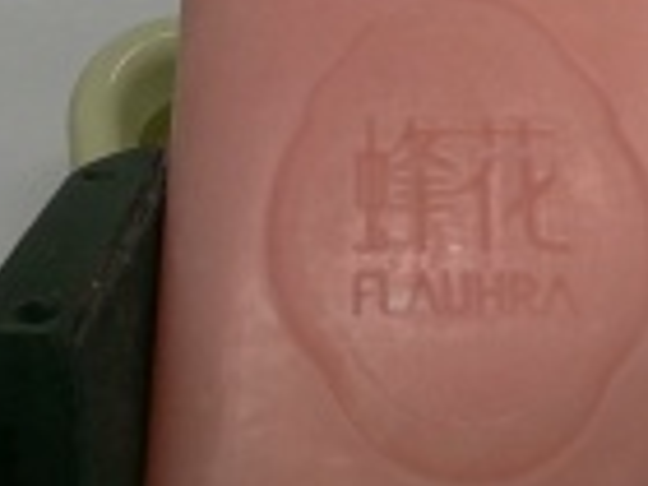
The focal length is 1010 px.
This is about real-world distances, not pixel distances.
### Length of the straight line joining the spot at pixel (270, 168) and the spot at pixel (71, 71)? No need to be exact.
Approximately 14 centimeters

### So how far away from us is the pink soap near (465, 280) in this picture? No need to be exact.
Approximately 7 centimeters

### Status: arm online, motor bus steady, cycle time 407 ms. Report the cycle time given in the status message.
407 ms

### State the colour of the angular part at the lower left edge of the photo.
very dark, nearly black

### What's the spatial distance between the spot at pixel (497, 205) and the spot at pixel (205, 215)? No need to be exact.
Approximately 2 centimeters

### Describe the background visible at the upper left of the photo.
It is a plain, pale grey background.

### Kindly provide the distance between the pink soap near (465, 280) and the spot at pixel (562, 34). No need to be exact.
Approximately 2 centimeters

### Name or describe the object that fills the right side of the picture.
a pink object with embossed lettering

